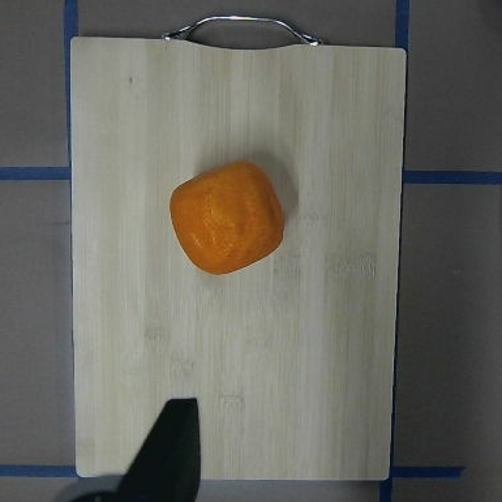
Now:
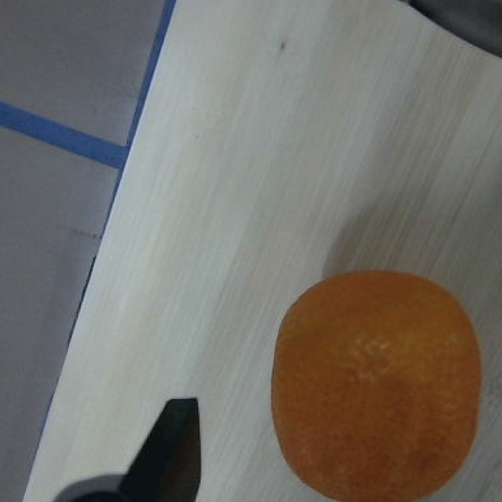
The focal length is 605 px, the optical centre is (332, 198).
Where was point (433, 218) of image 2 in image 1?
[237, 138]
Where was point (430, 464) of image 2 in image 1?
[253, 226]
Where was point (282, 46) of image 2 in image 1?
[130, 80]
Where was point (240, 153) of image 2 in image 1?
[129, 142]
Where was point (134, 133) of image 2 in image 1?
[71, 156]
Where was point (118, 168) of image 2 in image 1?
[68, 179]
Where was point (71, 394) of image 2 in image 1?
[82, 316]
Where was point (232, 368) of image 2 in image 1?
[167, 261]
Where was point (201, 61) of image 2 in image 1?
[93, 103]
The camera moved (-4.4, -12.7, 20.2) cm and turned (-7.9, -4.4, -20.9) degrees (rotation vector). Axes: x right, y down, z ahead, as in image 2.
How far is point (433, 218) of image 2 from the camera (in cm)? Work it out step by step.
In image 1: (237, 138)
Lens distortion: small
Corrected for the turn = (237, 138) rotated by (7.9, 4.4, 20.9) degrees = (325, 32)
Shift in y = 32 − 218 = -186 px
Pixels from centre = 32 − 198 = -166 px
Depth = (focal length × move down − pixels from centre × move ahead) ÷ shift = (605 × (-12.7) − (-166) × 20.2) ÷ (-186) = (-7683.5 − (-3353.2)) ÷ (-186) = -4330.3 ÷ (-186) = 23.3 cm
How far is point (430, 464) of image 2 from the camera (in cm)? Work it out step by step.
In image 1: (253, 226)
Lens distortion: small
Corrected for the turn = (253, 226) rotated by (7.9, 4.4, 20.9) degrees = (309, 123)
Shift in y = 123 − 464 = -341 px
Pixels from centre = 123 − 198 = -75 px
Depth = (focal length × move down − pixels from centre × move ahead) ÷ shift = (605 × (-12.7) − (-75) × 20.2) ÷ (-341) = (-7683.5 − (-1515)) ÷ (-341) = -6168.5 ÷ (-341) = 18.1 cm
